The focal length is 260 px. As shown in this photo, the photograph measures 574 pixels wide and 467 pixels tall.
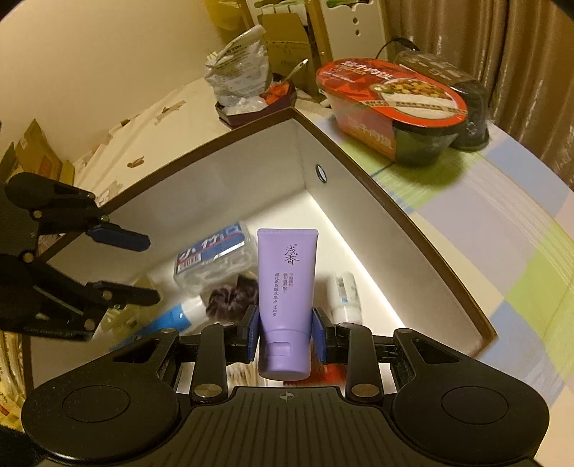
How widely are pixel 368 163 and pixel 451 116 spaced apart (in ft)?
0.425

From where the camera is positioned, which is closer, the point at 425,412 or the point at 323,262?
the point at 425,412

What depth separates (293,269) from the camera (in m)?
0.127

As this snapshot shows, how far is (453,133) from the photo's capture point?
22.6 centimetres

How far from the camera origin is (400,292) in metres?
0.200

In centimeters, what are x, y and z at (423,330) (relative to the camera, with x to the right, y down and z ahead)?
(11.0, 6.5, 18.1)

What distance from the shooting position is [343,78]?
28.5cm

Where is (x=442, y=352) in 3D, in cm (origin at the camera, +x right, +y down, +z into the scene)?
(4.9, 3.3, 6.8)

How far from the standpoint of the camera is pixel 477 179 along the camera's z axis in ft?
0.930

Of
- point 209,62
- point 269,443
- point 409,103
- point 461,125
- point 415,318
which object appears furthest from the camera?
point 209,62

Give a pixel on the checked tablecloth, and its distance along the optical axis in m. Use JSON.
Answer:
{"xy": [502, 223], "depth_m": 0.246}

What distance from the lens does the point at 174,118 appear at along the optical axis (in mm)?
1087

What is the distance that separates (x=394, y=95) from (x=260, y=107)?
700 mm

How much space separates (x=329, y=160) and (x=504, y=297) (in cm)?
23.2

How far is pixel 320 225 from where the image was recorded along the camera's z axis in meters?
0.294

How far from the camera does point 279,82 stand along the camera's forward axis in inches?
35.63

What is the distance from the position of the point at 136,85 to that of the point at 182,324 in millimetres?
1478

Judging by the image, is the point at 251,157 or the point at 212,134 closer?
the point at 251,157
